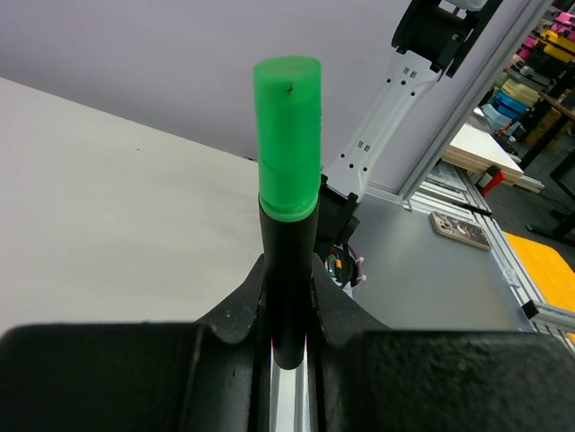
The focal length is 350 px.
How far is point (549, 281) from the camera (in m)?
1.626
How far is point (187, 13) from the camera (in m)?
0.628
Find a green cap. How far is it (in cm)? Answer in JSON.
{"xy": [286, 81], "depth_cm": 7.0}
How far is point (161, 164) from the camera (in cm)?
62.6
